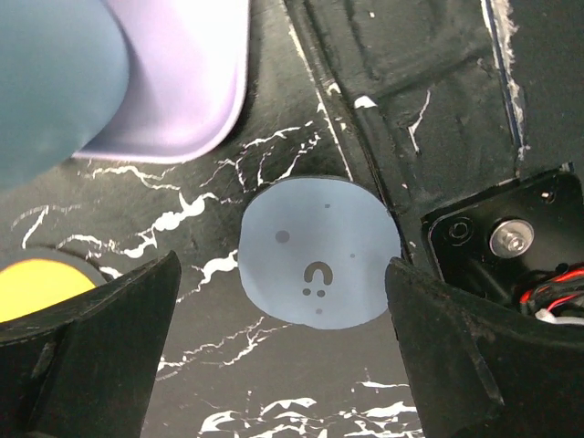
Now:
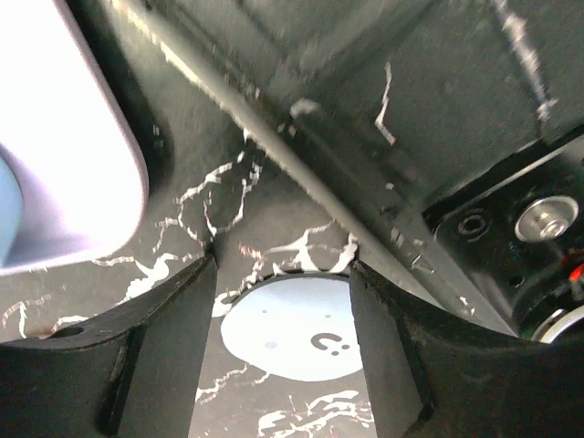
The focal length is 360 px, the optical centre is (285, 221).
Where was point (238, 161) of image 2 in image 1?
[305, 126]
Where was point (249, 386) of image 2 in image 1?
[216, 367]
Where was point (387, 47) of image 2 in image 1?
[432, 79]
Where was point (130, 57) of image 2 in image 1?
[265, 24]
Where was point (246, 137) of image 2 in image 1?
[319, 110]
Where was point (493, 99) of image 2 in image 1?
[489, 137]
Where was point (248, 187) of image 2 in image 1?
[303, 151]
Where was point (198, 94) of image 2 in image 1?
[299, 66]
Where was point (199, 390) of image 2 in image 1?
[162, 361]
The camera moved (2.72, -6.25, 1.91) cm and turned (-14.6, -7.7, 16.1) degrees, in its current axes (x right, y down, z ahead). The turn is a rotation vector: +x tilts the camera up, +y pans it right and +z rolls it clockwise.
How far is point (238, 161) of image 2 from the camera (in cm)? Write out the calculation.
In image 1: (305, 126)
Lens distortion: small
With the camera's turn undone = (305, 126) rotated by (14.6, 7.7, -16.1) degrees = (314, 8)
Shift in y = 8 - 161 = -153 px
Pixels from centre = 8 - 221 = -213 px
Depth = (focal length * move down - pixels from centre * move ahead) / shift = (360 * (-6.25) - (-213) * 1.91) / (-153) = (-2250 - (-406.83)) / (-153) = -1843.17 / (-153) = 12.0 cm
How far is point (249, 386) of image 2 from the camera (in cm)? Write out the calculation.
In image 1: (216, 367)
Lens distortion: small
With the camera's turn undone = (216, 367) rotated by (14.6, 7.7, -16.1) degrees = (295, 274)
Shift in y = 274 - 386 = -112 px
Pixels from centre = 274 - 221 = 53 px
Depth = (focal length * move down - pixels from centre * move ahead) / shift = (360 * (-6.25) - 53 * 1.91) / (-112) = (-2250 - 101.23) / (-112) = -2351.23 / (-112) = 21.0 cm
